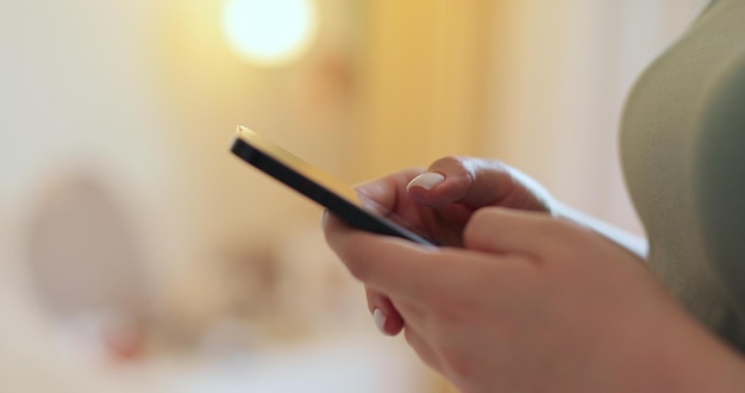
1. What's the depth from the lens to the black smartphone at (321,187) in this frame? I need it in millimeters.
about 682 mm
